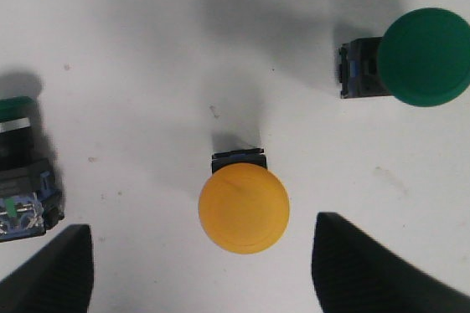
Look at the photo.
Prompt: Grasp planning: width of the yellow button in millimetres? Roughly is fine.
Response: about 38 mm

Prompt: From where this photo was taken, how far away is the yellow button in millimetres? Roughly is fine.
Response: about 169 mm

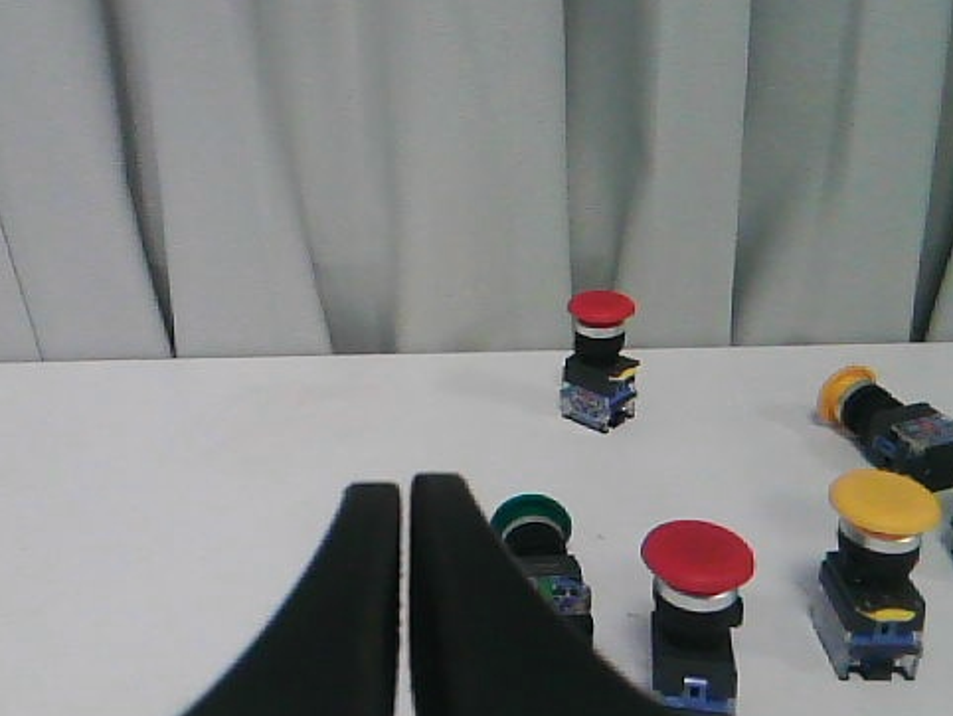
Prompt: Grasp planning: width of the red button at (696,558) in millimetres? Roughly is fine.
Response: about 39 mm

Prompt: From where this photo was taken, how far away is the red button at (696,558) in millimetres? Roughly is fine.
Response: about 359 mm

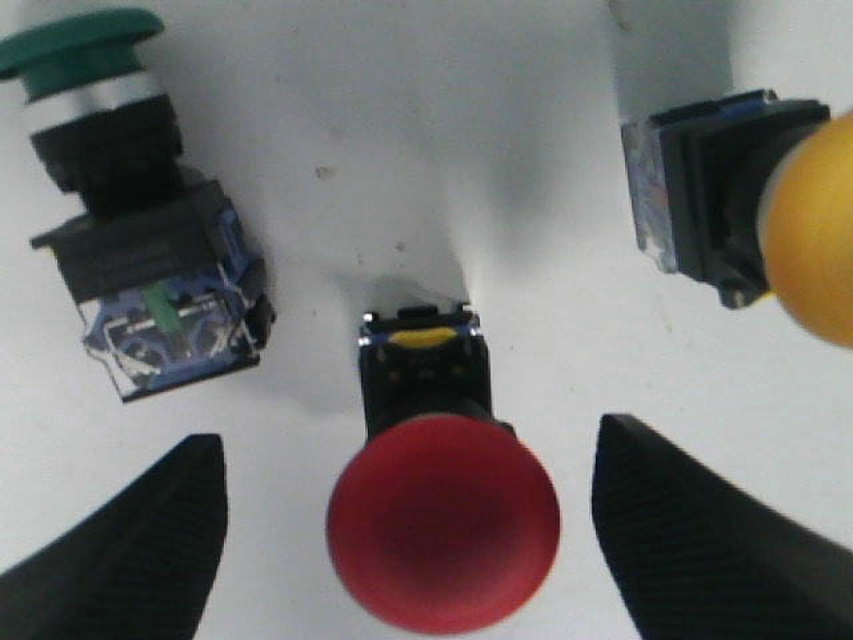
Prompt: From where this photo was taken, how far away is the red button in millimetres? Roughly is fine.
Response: about 103 mm

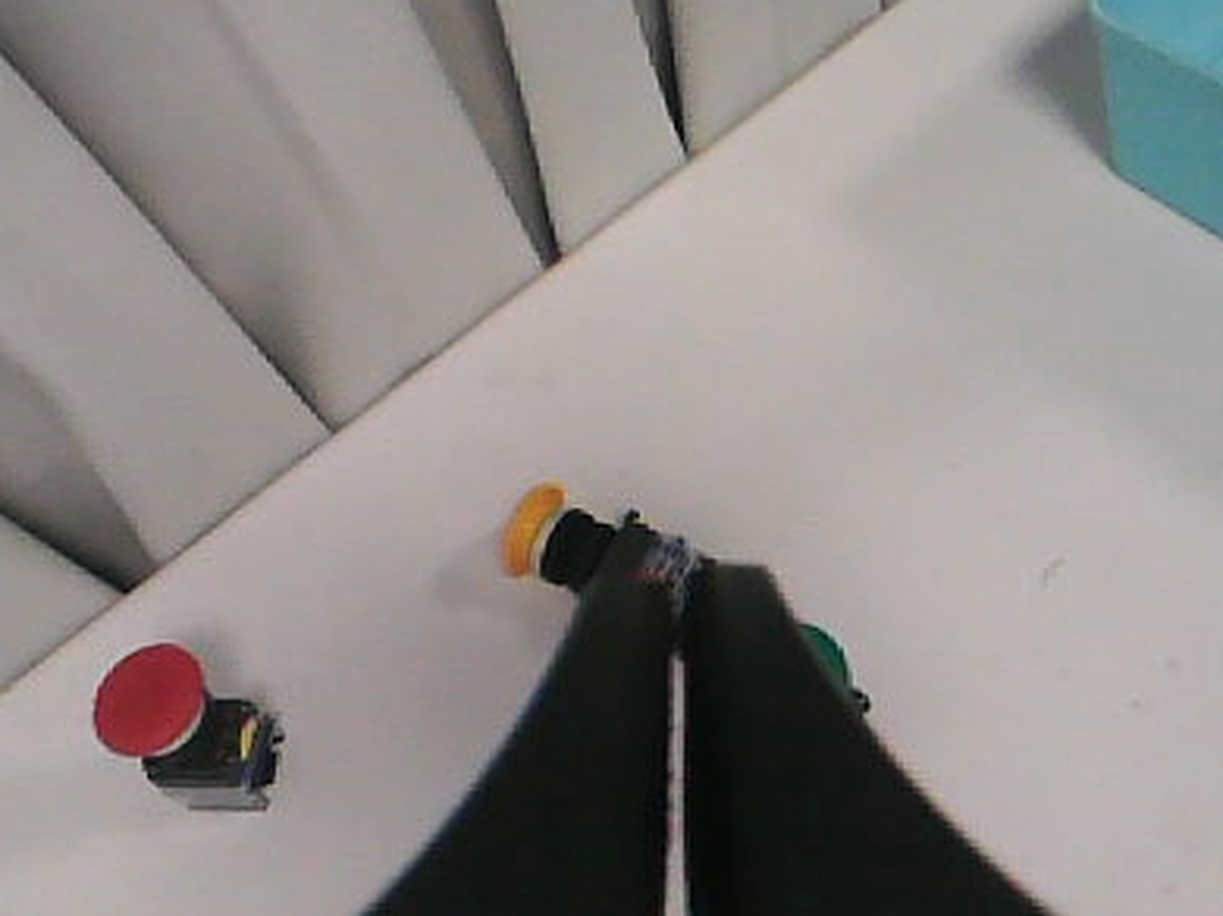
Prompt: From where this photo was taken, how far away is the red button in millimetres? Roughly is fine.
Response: about 518 mm

